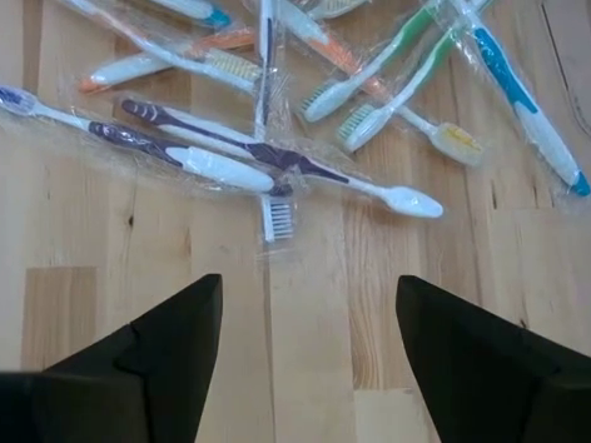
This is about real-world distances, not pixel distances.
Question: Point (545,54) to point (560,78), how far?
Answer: roughly 0.7 inches

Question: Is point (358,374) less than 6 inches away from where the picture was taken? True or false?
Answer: false

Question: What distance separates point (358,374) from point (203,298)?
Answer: roughly 6.4 inches

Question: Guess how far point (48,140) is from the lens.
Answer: roughly 8.9 inches

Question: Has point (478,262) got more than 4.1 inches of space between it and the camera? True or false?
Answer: true

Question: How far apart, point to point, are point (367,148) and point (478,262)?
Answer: roughly 3.7 inches

